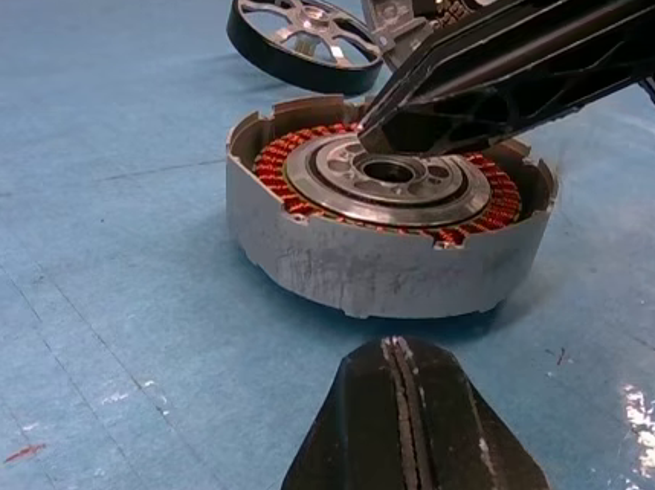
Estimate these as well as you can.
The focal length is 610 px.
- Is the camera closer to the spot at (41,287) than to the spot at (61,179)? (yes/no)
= yes
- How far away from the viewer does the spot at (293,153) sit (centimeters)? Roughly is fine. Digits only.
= 18
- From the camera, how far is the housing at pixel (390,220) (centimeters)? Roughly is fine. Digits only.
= 15
